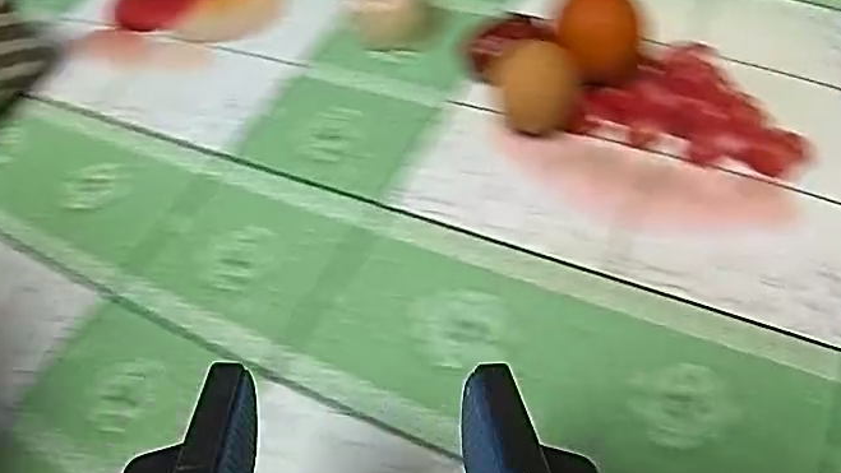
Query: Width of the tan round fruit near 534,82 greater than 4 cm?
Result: no
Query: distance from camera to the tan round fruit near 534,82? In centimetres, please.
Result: 22
